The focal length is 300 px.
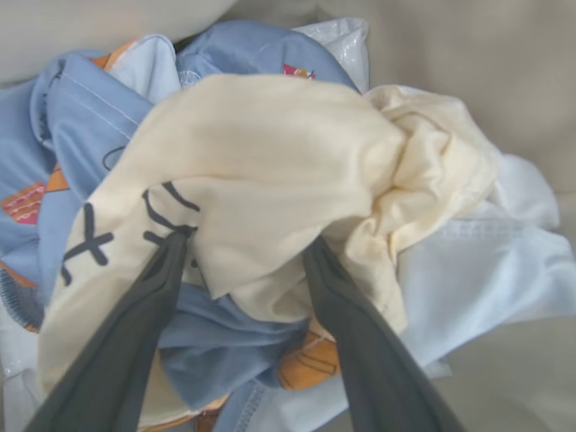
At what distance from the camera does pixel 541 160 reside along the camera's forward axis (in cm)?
17.3

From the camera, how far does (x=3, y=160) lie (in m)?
0.113

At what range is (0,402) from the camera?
0.148m

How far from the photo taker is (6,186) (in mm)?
113

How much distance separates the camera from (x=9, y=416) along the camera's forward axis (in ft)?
0.485

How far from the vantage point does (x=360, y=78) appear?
0.256 metres
